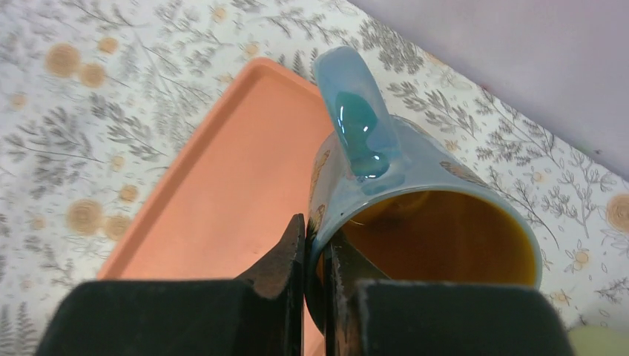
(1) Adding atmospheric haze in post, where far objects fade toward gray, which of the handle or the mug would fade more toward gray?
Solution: The mug
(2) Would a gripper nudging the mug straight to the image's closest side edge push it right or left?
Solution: Right
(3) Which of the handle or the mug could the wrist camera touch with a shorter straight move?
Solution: The handle
